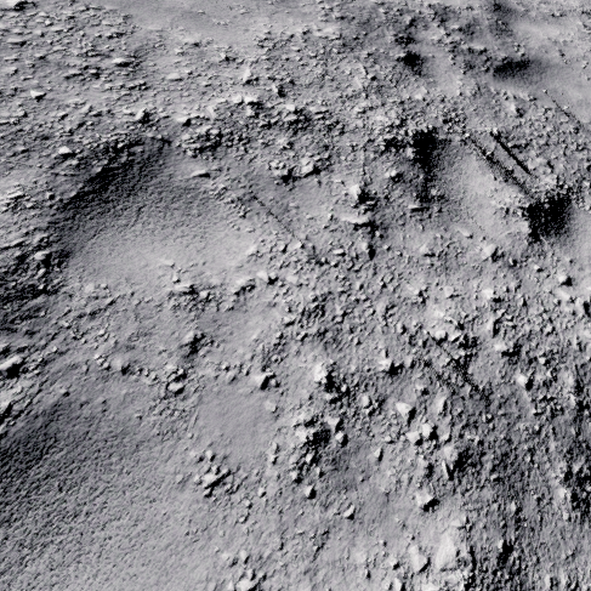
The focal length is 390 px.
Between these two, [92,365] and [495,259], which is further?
[495,259]

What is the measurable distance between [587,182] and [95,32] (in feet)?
13.2

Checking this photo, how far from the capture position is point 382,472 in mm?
1609

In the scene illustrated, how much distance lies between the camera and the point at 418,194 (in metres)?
2.67

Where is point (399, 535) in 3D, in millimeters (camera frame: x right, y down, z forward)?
(415, 952, 1490)

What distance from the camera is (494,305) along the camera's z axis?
7.46 feet

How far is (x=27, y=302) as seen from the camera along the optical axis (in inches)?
66.2

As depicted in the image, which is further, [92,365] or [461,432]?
[461,432]

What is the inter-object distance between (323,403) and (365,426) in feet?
0.70

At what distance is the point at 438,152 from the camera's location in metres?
3.02

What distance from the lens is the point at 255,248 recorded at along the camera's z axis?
6.92ft

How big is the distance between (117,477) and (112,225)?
3.94 feet

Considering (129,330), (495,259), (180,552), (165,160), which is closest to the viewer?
(180,552)

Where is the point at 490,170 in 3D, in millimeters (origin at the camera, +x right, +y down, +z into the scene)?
(1541, -977, 3050)

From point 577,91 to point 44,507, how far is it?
577 cm

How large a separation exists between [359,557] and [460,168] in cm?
270

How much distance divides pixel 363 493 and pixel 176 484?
29.0 inches

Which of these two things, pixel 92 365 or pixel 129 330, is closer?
pixel 92 365

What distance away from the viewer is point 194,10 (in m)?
3.31

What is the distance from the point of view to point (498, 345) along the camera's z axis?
6.94ft

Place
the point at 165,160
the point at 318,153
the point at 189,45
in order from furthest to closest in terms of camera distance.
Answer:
the point at 189,45
the point at 318,153
the point at 165,160

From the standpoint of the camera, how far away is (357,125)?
2.96m

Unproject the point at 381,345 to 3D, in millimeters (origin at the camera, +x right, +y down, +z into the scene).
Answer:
(440, 256, 1951)
